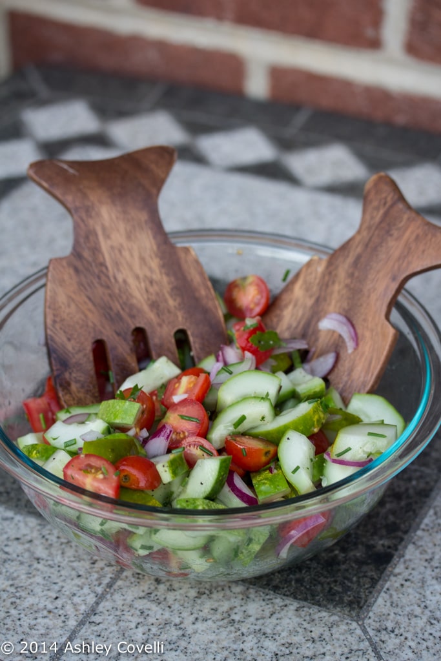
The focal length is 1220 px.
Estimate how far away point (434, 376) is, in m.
0.61
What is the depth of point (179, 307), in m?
0.68
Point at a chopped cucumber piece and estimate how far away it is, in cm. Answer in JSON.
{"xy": [248, 387], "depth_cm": 60.4}
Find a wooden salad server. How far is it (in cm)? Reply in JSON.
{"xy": [121, 273], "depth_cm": 67.8}
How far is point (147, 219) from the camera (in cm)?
68.9
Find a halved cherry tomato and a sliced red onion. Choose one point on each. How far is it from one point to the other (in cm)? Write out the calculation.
Halved cherry tomato: pixel (92, 474), depth ~ 55.3 cm
Sliced red onion: pixel (347, 461), depth ~ 57.5 cm
Offset across the image ~ 11.7 cm
Depth offset = 57.5 - 55.3 = 2.2 cm
Distance = sqrt(offset across the image**2 + depth offset**2) = sqrt(11.7**2 + 2.2**2) = 11.9 cm
